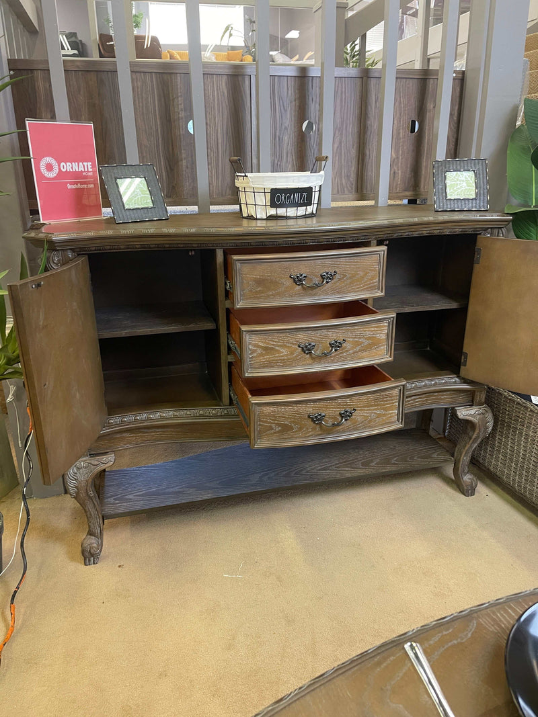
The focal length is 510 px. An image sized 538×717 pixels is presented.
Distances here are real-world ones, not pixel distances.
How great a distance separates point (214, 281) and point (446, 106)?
104cm

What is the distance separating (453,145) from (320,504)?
1.39 meters

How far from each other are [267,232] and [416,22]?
17.5 ft

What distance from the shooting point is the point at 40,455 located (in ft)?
3.47

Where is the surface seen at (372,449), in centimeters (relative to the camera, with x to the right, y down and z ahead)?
(36, 32, 179)

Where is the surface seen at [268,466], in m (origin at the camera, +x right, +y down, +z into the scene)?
(0.00, 0.36, 1.70)

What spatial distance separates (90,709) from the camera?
104cm

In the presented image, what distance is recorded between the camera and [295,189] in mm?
1377

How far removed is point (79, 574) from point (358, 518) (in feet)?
2.78

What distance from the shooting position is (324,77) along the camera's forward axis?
159 cm

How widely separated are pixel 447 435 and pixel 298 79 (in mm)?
1410

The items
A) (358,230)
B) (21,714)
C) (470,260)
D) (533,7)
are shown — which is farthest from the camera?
(533,7)

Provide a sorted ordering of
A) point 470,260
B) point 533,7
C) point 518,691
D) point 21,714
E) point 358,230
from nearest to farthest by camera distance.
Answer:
point 518,691 → point 21,714 → point 358,230 → point 470,260 → point 533,7

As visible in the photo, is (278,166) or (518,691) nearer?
(518,691)

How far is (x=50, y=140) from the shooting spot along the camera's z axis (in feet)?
4.25

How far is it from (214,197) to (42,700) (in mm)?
1461

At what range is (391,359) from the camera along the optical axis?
1396mm

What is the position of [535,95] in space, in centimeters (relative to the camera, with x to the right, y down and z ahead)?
(144, -142, 273)

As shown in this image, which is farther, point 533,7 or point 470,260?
point 533,7

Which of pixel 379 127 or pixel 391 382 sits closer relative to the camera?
pixel 391 382

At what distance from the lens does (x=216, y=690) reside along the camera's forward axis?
108cm

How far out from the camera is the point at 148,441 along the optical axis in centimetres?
145

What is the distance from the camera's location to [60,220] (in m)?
1.37
